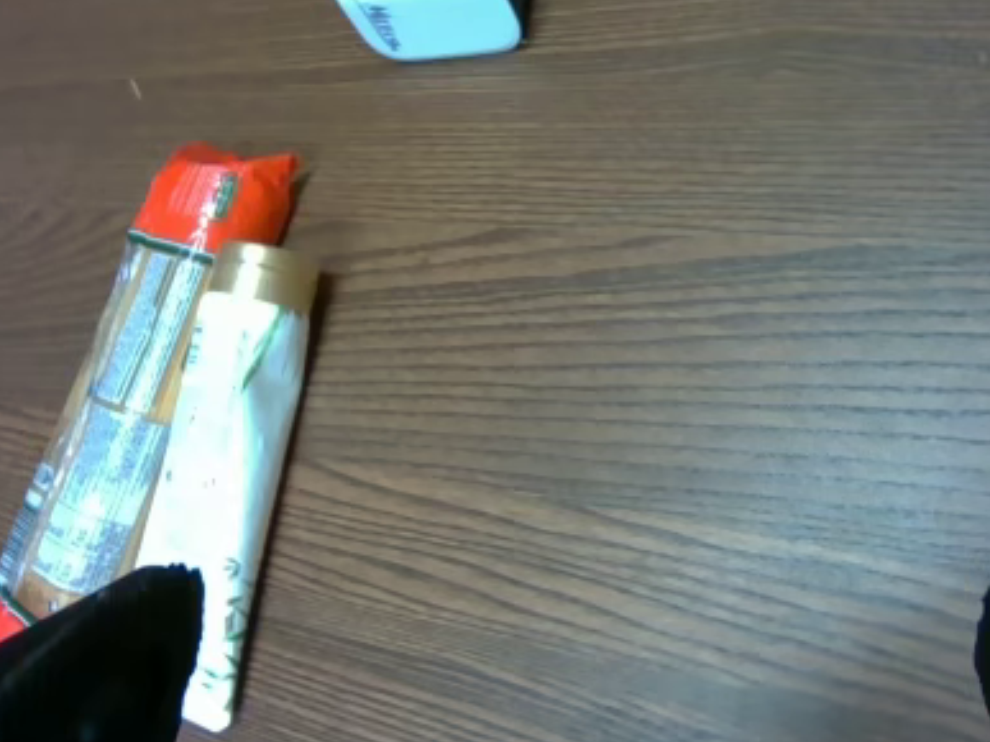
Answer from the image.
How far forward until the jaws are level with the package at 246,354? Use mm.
259 mm
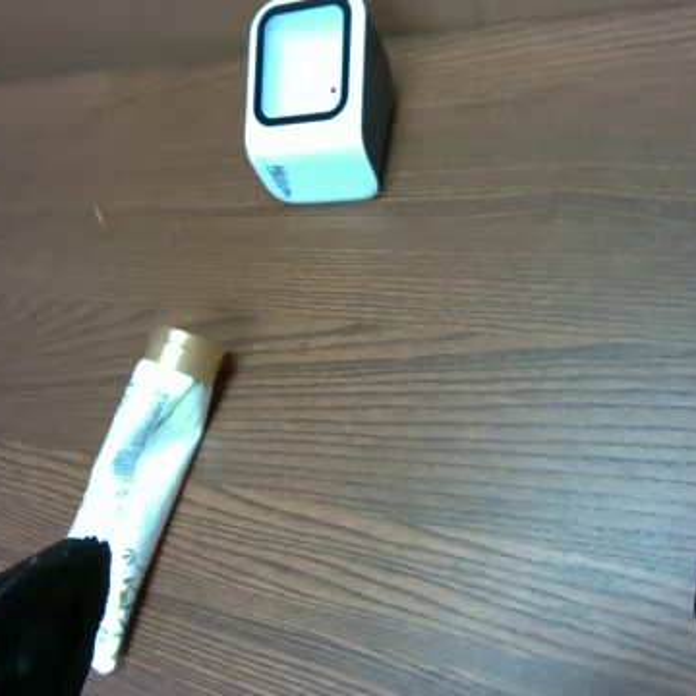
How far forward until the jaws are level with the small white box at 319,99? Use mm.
374 mm
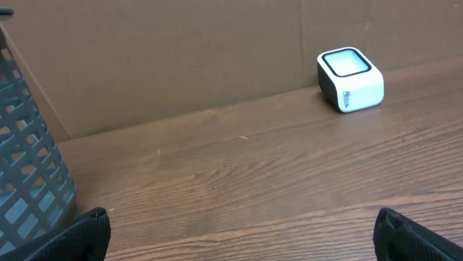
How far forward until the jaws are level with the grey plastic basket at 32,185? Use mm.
174 mm
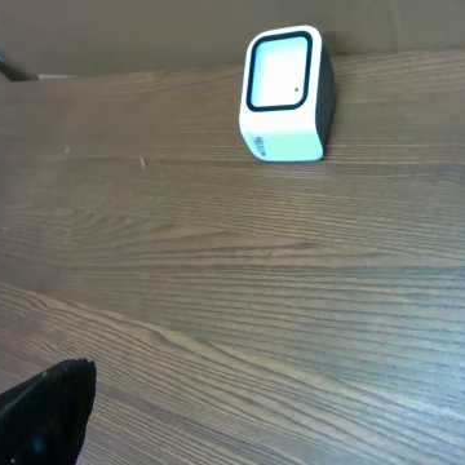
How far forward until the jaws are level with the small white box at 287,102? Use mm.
377 mm
